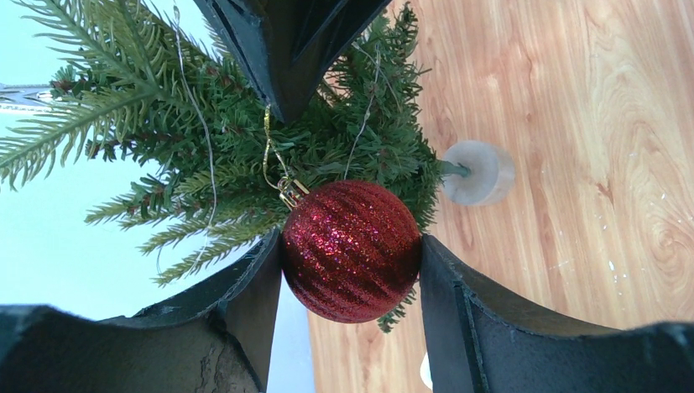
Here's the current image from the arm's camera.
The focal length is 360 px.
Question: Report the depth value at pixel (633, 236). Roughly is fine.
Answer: ~34 centimeters

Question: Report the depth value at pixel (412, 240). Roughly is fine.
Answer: ~14 centimeters

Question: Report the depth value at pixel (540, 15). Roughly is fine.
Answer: ~40 centimeters

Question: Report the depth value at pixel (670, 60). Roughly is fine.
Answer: ~32 centimeters

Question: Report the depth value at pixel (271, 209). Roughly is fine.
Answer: ~20 centimeters

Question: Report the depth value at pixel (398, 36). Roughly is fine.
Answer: ~19 centimeters

